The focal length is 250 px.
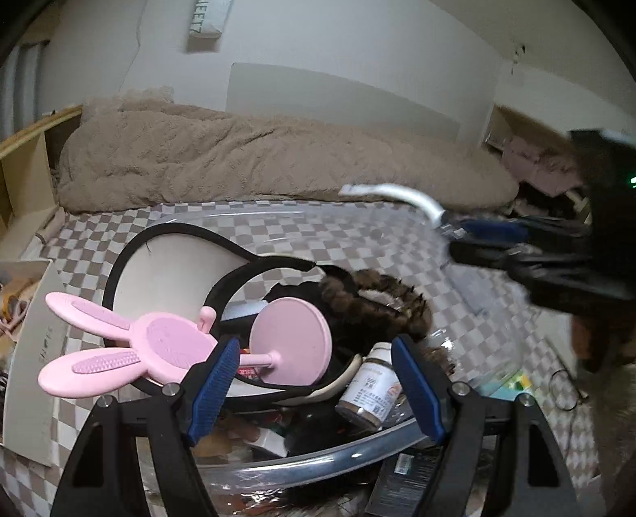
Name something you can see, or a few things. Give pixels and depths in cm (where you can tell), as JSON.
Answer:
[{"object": "small bottle", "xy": [370, 387], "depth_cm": 20.7}, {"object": "clear container", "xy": [315, 461]}, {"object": "furry headband", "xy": [376, 303], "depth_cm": 30.5}, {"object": "pink bunny stand", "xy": [168, 343], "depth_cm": 14.9}, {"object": "white smartwatch", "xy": [401, 193]}]

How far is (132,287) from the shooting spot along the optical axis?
162mm

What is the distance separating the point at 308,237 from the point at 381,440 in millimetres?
498

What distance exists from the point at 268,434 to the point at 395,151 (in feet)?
2.99

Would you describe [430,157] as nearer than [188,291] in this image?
No

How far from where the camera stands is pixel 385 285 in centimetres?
34.6

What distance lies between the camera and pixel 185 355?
150 mm

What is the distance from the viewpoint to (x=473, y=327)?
1.598 feet

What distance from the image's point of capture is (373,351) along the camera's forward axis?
24.5 cm

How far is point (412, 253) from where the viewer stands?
0.64 metres

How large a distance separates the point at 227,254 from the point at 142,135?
2.081 feet

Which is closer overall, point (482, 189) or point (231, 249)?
point (231, 249)

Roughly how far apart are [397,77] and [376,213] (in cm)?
72.8

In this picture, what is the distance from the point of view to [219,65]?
26.85 inches

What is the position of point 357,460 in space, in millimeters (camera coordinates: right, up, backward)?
(25, -127, -118)

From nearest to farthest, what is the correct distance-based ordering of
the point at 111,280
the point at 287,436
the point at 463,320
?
the point at 111,280 < the point at 287,436 < the point at 463,320

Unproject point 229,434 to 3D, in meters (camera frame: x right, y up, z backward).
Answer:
(-0.088, -0.175, -0.193)

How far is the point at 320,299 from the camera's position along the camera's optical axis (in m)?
0.31
